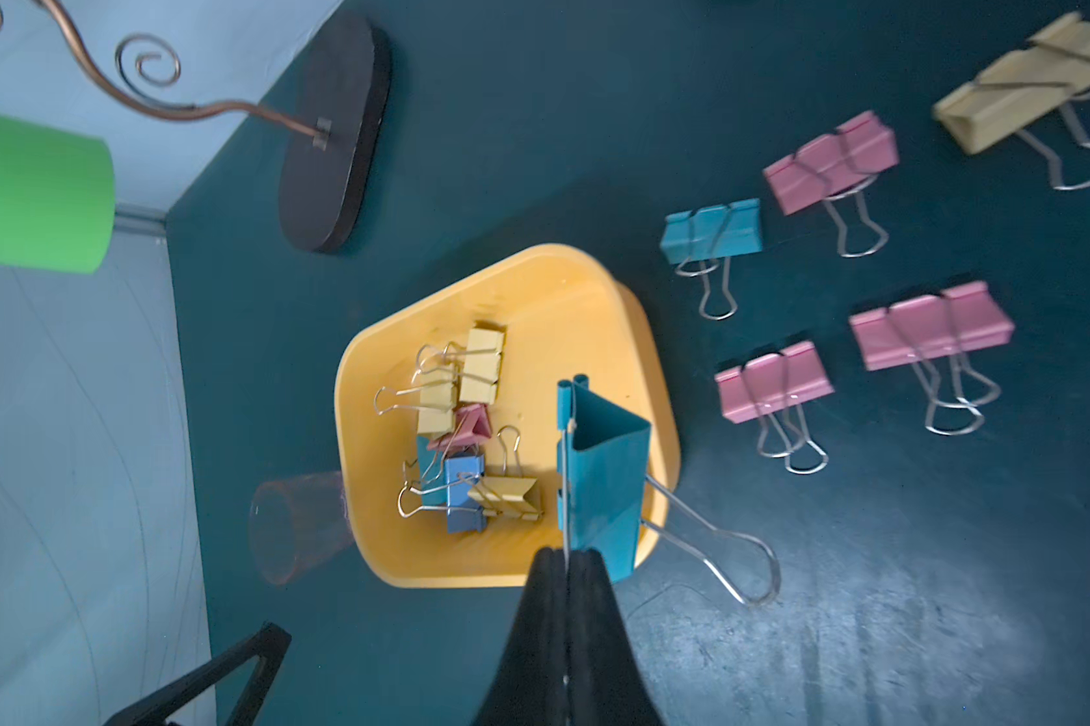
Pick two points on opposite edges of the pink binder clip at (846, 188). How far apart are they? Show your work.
Actual size ~ 6.0 cm
Edge pixels: (818, 137), (879, 248)
Size in the image = sqrt((879 - 818)**2 + (248 - 137)**2) = 127 px
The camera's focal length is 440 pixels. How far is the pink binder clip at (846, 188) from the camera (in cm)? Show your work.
Depth = focal length * actual size / size in the image = 440 * 6.0 / 127 = 20.8 cm
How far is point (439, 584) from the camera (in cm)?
26.7
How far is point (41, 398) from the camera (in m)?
0.533
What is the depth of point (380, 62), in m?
0.402
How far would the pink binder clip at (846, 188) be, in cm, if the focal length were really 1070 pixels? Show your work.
Depth = focal length * actual size / size in the image = 1070 * 6.0 / 127 = 50.6 cm
